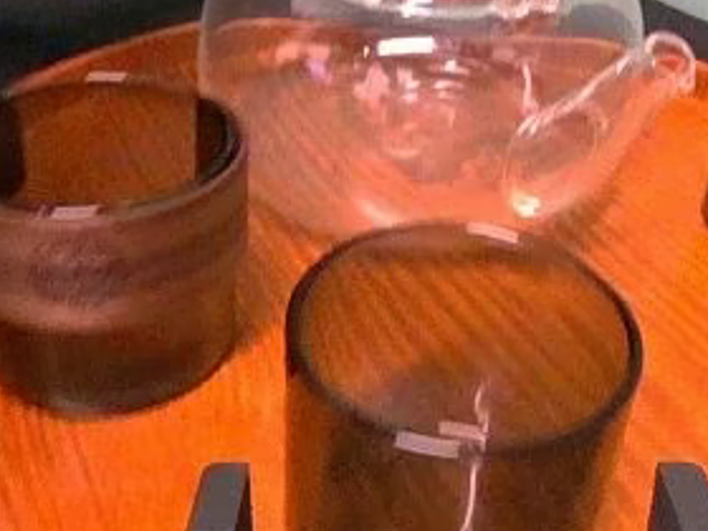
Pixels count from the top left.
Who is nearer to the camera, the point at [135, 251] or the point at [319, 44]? The point at [135, 251].
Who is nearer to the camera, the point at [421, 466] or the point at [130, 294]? The point at [421, 466].
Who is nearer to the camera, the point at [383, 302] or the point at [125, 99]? The point at [383, 302].
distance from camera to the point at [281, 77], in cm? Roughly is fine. 29 centimeters.
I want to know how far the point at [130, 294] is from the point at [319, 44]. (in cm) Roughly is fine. 10 centimeters.
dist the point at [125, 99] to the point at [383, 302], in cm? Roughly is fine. 10 centimeters.
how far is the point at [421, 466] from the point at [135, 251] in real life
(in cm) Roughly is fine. 9 centimeters.
